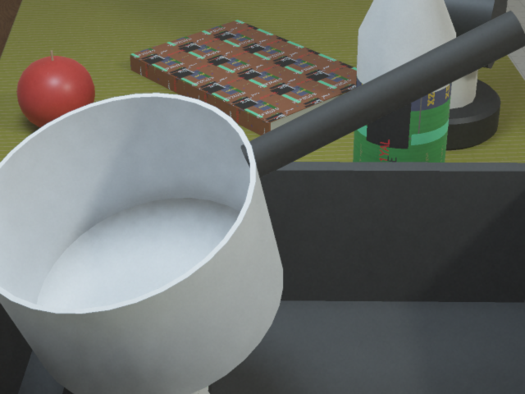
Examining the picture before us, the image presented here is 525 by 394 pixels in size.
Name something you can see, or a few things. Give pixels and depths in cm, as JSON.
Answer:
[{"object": "book", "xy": [246, 74], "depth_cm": 117.9}]

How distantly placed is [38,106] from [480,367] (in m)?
0.528

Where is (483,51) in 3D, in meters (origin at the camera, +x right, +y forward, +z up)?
(0.124, 0.598, 0.082)

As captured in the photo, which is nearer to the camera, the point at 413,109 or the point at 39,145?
the point at 39,145

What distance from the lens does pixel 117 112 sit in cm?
67.5

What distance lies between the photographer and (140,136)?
2.263 feet

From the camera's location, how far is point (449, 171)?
77.7cm

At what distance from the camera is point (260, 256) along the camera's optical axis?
0.610 metres

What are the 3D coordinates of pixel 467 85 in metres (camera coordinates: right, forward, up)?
(0.205, 1.060, 0.111)

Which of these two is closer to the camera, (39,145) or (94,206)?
(39,145)

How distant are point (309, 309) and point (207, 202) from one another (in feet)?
0.510

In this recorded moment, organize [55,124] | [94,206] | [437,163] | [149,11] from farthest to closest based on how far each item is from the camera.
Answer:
[149,11]
[437,163]
[94,206]
[55,124]

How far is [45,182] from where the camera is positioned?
26.85 inches

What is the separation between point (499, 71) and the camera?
1.232m

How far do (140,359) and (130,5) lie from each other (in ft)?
3.005

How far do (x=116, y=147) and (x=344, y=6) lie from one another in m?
0.783

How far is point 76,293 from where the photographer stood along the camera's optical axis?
688mm

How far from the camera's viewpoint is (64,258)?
0.711 meters
